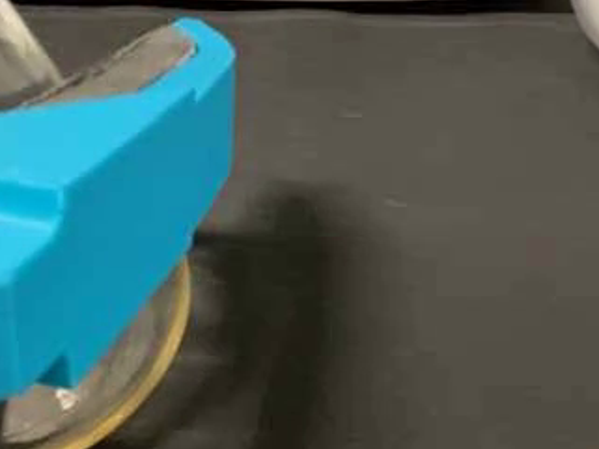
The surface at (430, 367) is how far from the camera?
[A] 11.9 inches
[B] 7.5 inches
[B] 7.5 inches
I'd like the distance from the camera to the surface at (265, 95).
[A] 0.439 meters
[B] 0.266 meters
[B] 0.266 meters
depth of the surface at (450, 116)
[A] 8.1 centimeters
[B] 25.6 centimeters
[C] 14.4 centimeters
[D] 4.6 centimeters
[B] 25.6 centimeters
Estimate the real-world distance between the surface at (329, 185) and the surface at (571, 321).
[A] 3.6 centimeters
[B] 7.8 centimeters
[B] 7.8 centimeters
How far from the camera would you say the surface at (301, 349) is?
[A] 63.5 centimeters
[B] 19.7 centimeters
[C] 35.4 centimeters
[B] 19.7 centimeters
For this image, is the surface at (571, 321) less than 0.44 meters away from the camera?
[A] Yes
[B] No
[A] Yes
